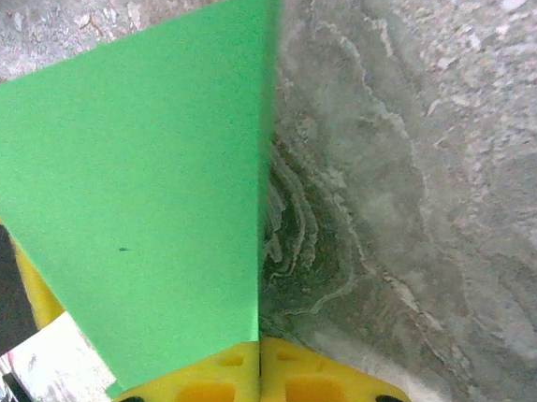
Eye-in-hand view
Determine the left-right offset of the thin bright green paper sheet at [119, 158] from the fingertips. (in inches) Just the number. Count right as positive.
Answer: -1.5
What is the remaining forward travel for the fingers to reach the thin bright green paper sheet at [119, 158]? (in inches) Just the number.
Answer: 1.0
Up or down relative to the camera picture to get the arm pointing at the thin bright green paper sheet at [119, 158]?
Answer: up
